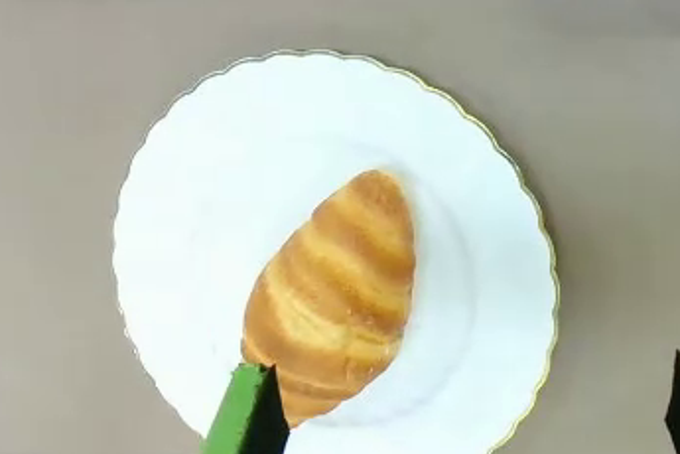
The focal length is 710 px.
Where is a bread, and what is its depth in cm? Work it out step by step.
Location: (328, 304)
Opposite edges: (284, 243), (395, 354)
Size in the image = √((395 - 284)² + (354 - 243)²) = 157 px
Physical size ≈ 6.9 cm
Distance = focal length · physical size / size in the image = 710 · 6.9 / 157 = 31.2 cm
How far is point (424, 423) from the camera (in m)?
0.328
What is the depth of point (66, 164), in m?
0.353
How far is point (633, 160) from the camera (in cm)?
29.9
